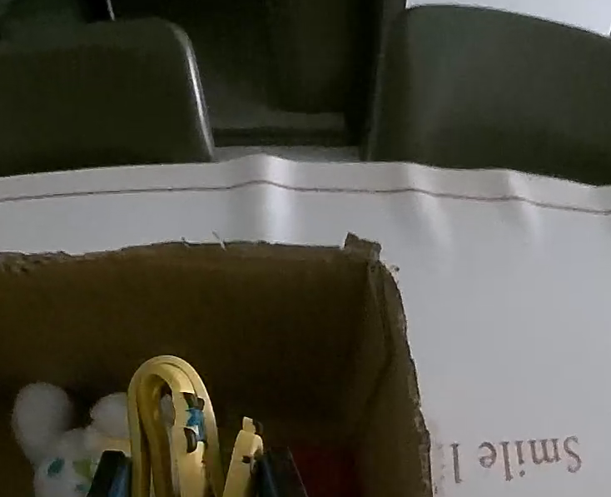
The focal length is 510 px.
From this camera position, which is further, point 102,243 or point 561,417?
point 102,243

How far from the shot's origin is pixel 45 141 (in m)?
0.431

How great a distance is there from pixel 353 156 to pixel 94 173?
4.034 feet

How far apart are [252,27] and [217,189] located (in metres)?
1.167

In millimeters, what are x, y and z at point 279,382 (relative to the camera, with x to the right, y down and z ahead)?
(-13, 69, 260)

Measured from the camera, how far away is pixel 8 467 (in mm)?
255

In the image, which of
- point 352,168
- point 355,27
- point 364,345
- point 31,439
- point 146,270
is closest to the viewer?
point 146,270

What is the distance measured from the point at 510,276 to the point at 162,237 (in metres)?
0.276

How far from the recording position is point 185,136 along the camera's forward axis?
43.8 centimetres

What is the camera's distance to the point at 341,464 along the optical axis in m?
0.230

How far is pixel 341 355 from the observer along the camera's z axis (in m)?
0.239

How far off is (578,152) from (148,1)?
120.4 centimetres

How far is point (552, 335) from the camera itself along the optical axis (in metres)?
0.354

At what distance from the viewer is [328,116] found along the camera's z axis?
1.684m

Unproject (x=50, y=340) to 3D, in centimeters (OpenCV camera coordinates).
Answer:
(-12.3, 4.3, 22.4)

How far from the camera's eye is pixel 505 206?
43.2 cm

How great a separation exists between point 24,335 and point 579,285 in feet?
1.323

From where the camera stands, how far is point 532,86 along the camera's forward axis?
0.469 m

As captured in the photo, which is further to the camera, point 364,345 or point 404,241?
point 404,241

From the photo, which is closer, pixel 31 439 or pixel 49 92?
pixel 31 439

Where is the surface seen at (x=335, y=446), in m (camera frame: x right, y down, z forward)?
(0.017, 0.097, 0.242)

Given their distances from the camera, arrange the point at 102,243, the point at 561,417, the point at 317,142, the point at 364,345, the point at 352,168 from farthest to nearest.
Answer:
the point at 317,142 > the point at 352,168 > the point at 102,243 > the point at 561,417 > the point at 364,345

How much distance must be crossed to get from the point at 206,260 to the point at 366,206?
0.251 m
